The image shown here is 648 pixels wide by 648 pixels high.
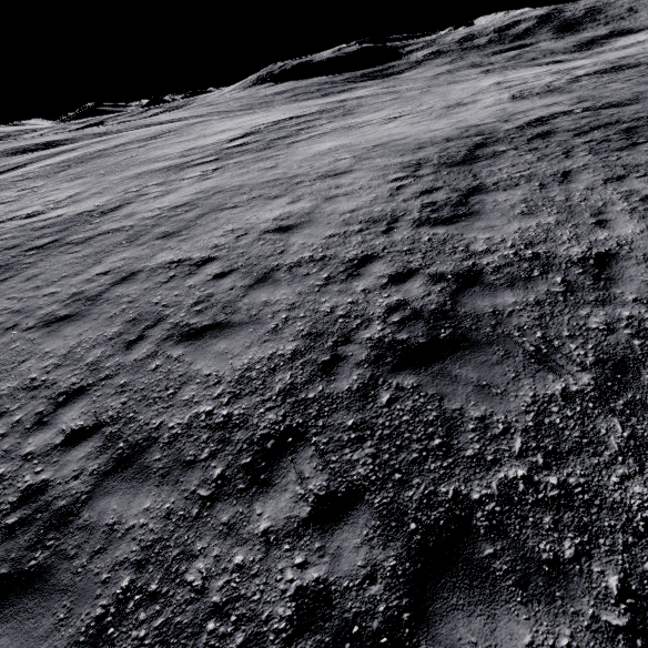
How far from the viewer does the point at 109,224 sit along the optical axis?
13.7 metres

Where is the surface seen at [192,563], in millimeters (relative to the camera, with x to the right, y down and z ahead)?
(-1387, 2529, 3859)

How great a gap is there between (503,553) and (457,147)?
41.2 ft

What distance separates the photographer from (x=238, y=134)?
27180 millimetres

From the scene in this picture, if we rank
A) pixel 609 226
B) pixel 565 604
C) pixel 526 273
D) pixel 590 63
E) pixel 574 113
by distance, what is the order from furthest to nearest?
pixel 590 63
pixel 574 113
pixel 609 226
pixel 526 273
pixel 565 604

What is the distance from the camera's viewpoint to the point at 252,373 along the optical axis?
222 inches

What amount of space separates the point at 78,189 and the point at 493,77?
110 feet

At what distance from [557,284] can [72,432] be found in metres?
7.93

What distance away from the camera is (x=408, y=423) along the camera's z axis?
4.44 meters

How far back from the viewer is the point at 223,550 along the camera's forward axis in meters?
3.88

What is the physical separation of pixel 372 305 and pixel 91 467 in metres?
4.79

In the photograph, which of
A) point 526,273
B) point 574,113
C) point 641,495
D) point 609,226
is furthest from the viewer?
point 574,113

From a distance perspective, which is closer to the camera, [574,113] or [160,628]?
[160,628]

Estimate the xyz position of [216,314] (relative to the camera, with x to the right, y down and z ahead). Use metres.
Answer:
(-2.11, -0.19, 7.09)

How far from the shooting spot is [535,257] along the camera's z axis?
613 centimetres

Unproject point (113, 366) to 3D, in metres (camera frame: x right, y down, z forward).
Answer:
(-3.81, 0.77, 6.59)

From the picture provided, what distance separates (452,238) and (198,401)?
5.74 meters

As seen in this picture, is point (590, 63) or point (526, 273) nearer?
point (526, 273)

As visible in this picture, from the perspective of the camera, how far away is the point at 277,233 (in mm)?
9358

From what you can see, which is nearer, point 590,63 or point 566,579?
point 566,579

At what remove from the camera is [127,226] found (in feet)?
42.2

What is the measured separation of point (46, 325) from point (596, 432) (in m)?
10.5

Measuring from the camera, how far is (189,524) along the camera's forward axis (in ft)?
13.6
